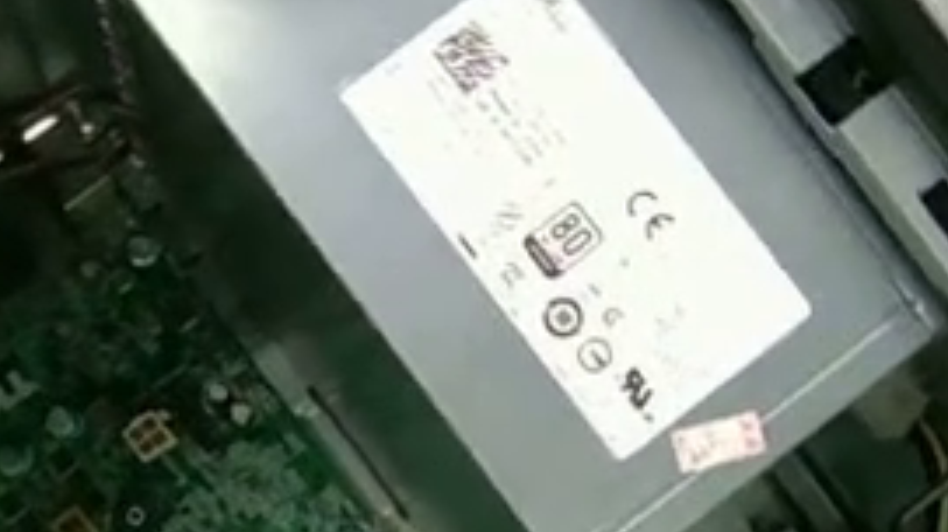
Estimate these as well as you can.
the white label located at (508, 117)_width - 4.2 cm
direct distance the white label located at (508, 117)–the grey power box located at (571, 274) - 2.9 cm
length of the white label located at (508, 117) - 7.7 cm
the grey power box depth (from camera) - 23.3 cm
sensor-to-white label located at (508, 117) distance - 23.3 cm
